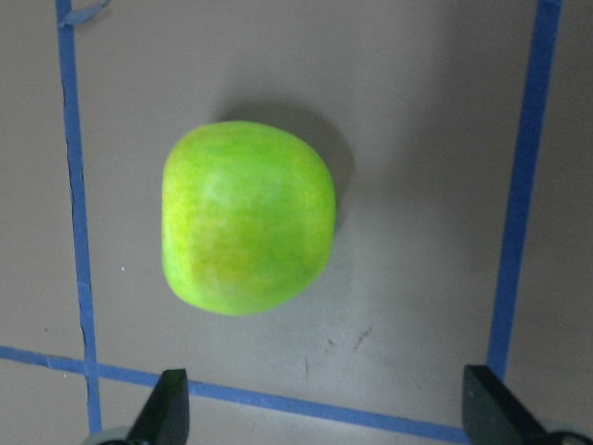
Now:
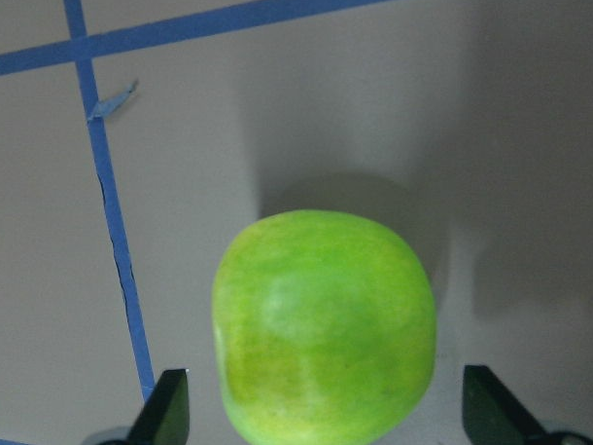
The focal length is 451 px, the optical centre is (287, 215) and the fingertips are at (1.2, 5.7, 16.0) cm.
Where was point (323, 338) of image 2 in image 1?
[249, 204]
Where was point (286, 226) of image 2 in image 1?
[230, 126]
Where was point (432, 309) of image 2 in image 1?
[332, 203]
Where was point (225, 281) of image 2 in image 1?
[177, 158]
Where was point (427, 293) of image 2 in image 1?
[330, 191]
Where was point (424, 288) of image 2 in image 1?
[329, 187]
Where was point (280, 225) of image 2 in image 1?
[225, 126]
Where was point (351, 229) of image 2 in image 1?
[279, 135]
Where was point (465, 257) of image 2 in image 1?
[365, 180]
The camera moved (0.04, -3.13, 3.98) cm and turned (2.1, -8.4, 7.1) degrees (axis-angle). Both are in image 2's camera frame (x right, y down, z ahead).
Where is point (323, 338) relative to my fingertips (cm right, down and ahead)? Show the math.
Same point in image 1: (249, 204)
Lens distortion: small
Without the rotation = (249, 204) rotated by (-2.1, 8.4, -7.1) degrees = (315, 221)
Parallax in y = 221 − 338 = -117 px
Pixels from centre = 221 − 215 = 6 px
Depth = (focal length × move down − pixels from centre × move ahead) ÷ parallax = (451 × (-3.13) − 6 × 3.98) ÷ (-117) = (-1411.63 − 23.88) ÷ (-117) = -1435.51 ÷ (-117) = 12.3 cm
Right of the camera = (x − centre x) × depth ÷ focal length = (323 − 287) × 12.3 ÷ 451 = 1.0 cm
Down from the camera = (y − centre y) × depth ÷ focal length = (338 − 215) × 12.3 ÷ 451 = 3.4 cm
From the fingertips = (right, down, depth) − fingertips = (1.0, 3.4, 12.3) − (1.2, 5.7, 16.0) = (-0.2, -2.3, -3.7) cm
If I closed now, would that point be between the fingertips? no
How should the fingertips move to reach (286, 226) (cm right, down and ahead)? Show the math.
Same point in image 1: (230, 126)
Lens distortion: small
Without the rotation = (230, 126) rotated by (-2.1, 8.4, -7.1) degrees = (287, 147)
Parallax in y = 147 − 226 = -79 px
Pixels from centre = 147 − 215 = -68 px
Depth = (focal length × move down − pixels from centre × move ahead) ÷ parallax = (451 × (-3.13) − (-68) × 3.98) ÷ (-79) = (-1411.63 − (-270.64)) ÷ (-79) = -1140.99 ÷ (-79) = 14.4 cm
Right of the camera = (x − centre x) × depth ÷ focal length = (286 − 287) × 14.4 ÷ 451 = 0.0 cm
Down from the camera = (y − centre y) × depth ÷ focal length = (226 − 215) × 14.4 ÷ 451 = 0.4 cm
From the fingertips = (right, down, depth) − fingertips = (0.0, 0.4, 14.4) − (1.2, 5.7, 16.0) = (-1.2, -5.3, -1.6) cm
If I closed now, would that point be between the fingertips? no
